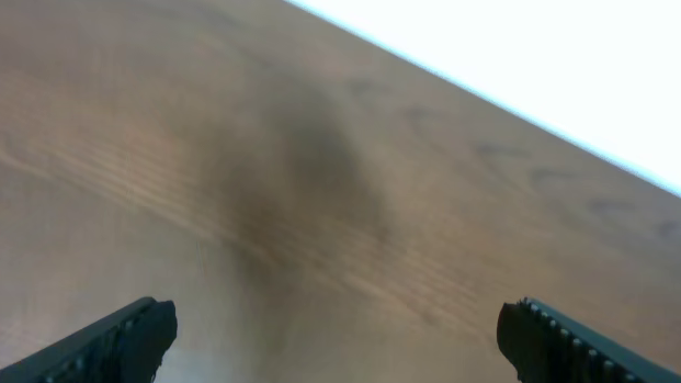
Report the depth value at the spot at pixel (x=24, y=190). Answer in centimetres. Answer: Maybe 30.9 cm.
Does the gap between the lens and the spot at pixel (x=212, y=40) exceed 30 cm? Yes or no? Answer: Yes
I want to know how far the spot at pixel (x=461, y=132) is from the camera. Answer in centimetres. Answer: I'd say 49.8 cm.
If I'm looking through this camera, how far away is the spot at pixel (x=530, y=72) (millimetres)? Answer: I'd estimate 491 mm.
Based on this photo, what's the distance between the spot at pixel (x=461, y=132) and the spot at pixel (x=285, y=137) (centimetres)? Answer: Close to 24.9 cm.
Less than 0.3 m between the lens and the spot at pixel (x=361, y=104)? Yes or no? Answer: No
